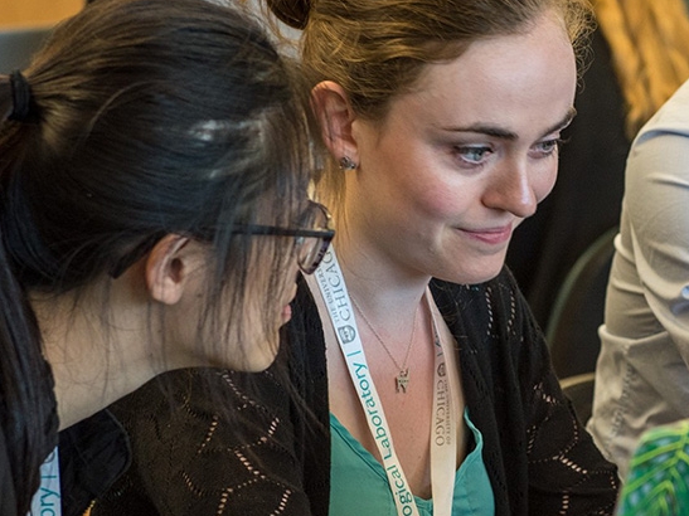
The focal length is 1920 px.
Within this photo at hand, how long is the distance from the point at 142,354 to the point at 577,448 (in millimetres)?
550

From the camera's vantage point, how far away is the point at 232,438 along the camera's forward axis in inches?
56.7

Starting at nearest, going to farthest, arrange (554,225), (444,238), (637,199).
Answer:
(444,238) < (637,199) < (554,225)

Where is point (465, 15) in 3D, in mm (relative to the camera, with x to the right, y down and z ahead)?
(97, -195, 1550)

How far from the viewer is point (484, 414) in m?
1.65

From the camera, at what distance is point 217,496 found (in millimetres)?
1403

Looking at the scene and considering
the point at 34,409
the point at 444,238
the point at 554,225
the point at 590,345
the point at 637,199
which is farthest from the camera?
the point at 554,225

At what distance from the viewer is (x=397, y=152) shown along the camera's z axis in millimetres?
1563

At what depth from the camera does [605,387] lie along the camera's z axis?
2002 millimetres

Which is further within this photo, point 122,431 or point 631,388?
point 631,388

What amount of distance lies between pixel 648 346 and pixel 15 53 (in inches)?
86.1

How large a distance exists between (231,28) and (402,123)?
0.29m

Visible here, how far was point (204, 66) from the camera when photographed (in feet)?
4.16

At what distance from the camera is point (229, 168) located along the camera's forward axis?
1268mm

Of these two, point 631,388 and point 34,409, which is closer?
point 34,409

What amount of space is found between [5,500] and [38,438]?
0.18ft

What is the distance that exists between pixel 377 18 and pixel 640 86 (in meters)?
1.65

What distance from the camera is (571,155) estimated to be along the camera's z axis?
3.04 metres

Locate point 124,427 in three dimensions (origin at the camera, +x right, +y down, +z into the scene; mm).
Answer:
(-165, 128, 1463)

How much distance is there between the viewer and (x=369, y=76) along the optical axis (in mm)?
1572

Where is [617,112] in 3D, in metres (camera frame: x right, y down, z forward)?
(0.44, -0.24, 3.12)

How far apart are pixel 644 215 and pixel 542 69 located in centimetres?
34

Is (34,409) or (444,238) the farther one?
(444,238)
